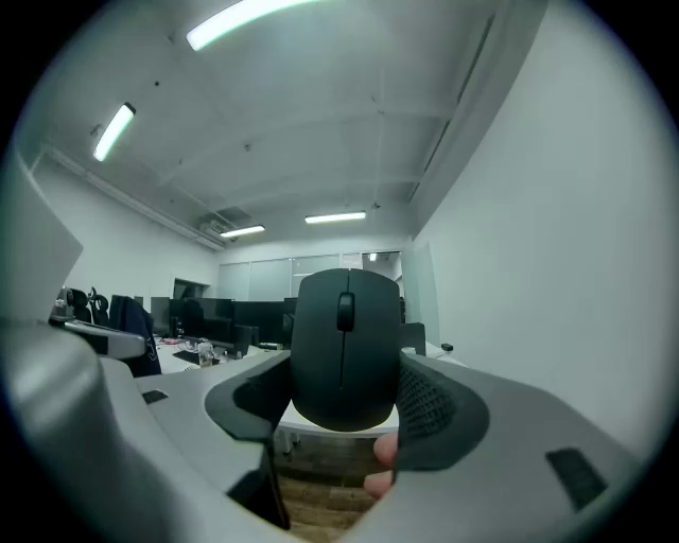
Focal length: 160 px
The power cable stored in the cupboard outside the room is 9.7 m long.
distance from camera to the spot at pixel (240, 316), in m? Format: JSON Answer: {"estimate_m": 1.53}
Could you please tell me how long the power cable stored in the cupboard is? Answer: The power cable is 9.7 m long.
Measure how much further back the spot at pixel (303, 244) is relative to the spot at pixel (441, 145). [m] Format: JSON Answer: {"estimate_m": 2.28}
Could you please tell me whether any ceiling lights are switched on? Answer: Yes, they are on.
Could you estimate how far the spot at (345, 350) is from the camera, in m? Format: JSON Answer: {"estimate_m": 0.08}
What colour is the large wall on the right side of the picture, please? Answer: The wall on the right is white.
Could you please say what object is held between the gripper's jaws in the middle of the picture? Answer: It is a computer mouse.
